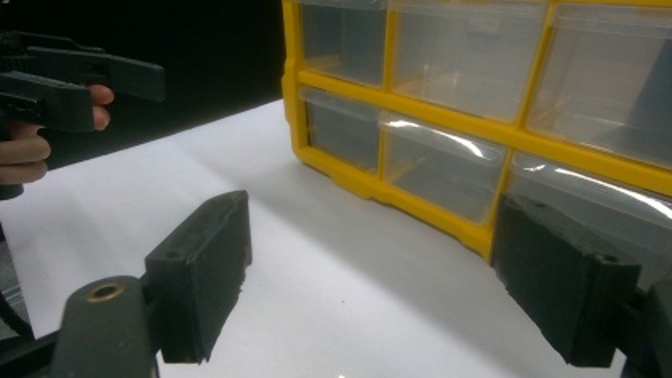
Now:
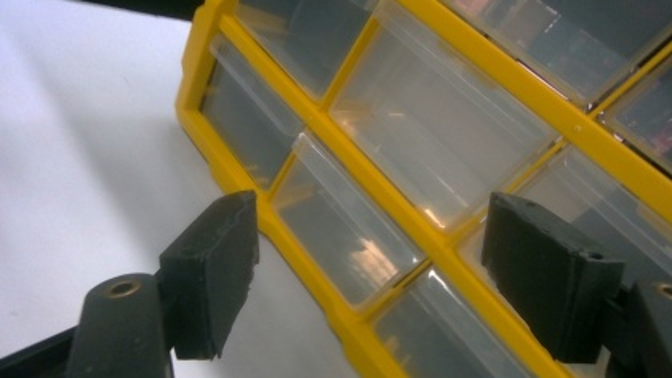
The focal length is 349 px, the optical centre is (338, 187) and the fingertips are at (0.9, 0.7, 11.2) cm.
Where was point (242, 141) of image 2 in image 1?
[346, 149]
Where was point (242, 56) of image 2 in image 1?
[321, 90]
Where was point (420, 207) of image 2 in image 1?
[484, 116]
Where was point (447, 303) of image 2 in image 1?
[540, 171]
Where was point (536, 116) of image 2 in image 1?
out of view
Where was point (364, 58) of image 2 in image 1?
[397, 41]
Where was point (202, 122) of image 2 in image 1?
[314, 151]
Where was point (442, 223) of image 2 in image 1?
[506, 118]
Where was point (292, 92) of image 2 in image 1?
[362, 91]
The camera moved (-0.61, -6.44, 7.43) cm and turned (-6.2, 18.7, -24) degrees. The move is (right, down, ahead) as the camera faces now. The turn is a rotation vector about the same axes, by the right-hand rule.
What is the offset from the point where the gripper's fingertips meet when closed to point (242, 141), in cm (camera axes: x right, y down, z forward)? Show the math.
Same point in image 1: (346, 149)
Lens distortion: small
With the camera's turn undone = (346, 149) rotated by (6.2, -18.7, 24) degrees = (256, 91)
Parallax in y = 91 - 141 = -50 px
Pixels from centre = 91 - 187 = -96 px
Depth = (focal length × move down - pixels from centre × move ahead) / parallax = (349 × (-6.44) - (-96) × 7.43) / (-50) = (-2247.56 - (-713.28)) / (-50) = -1534.28 / (-50) = 30.7 cm
Right of the camera = (x - centre x) × depth / focal length = (242 - 338) × 30.7 / 349 = -8.4 cm
Down from the camera = (y - centre y) × depth / focal length = (141 - 187) × 30.7 / 349 = -4.0 cm
From the fingertips = (right, down, depth) - fingertips = (-8.4, -4.0, 30.7) - (0.9, 0.7, 11.2) = (-9.3, -4.7, 19.5) cm
Between the fingers? no
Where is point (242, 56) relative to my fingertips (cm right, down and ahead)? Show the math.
Same point in image 1: (321, 90)
Lens distortion: small
With the camera's turn undone = (321, 90) rotated by (6.2, -18.7, 24) degrees = (256, 19)
Parallax in y = 19 - 56 = -37 px
Pixels from centre = 19 - 187 = -168 px
Depth = (focal length × move down - pixels from centre × move ahead) / parallax = (349 × (-6.44) - (-168) × 7.43) / (-37) = (-2247.56 - (-1248.24)) / (-37) = -999.32 / (-37) = 27.0 cm
Right of the camera = (x - centre x) × depth / focal length = (242 - 338) × 27.0 / 349 = -7.4 cm
Down from the camera = (y - centre y) × depth / focal length = (56 - 187) × 27.0 / 349 = -10.1 cm
From the fingertips = (right, down, depth) - fingertips = (-7.4, -10.1, 27.0) - (0.9, 0.7, 11.2) = (-8.3, -10.8, 15.8) cm
Between the fingers? no
